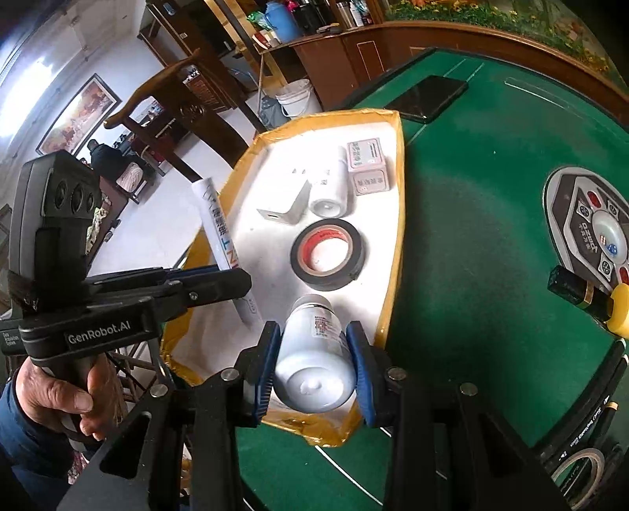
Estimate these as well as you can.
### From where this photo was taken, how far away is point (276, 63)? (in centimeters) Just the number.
144.8

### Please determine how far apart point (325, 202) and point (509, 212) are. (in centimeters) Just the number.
16.9

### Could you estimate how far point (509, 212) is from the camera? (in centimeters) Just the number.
15.7

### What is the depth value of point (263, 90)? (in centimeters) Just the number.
175.9

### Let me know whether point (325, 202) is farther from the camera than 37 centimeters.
No.

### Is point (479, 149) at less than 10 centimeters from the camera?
No.

